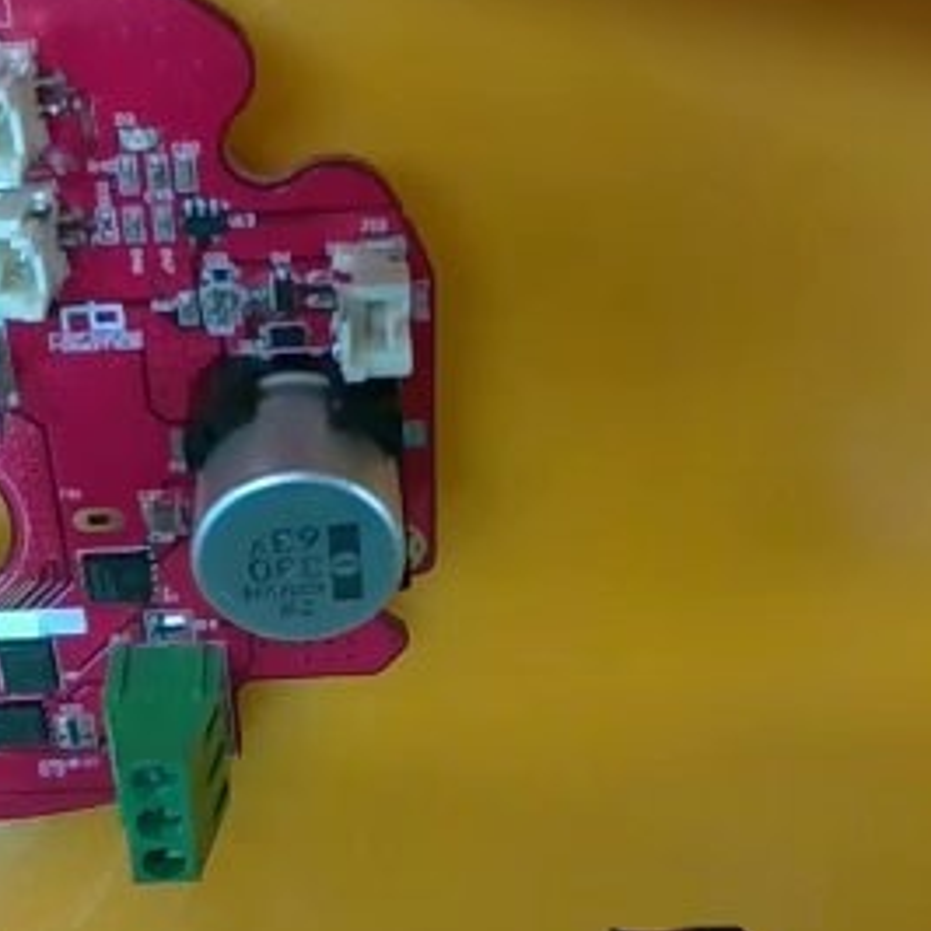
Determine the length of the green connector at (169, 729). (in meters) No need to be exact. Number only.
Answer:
0.02
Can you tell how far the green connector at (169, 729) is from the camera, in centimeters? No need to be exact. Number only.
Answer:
12
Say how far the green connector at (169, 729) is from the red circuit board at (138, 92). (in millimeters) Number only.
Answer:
55
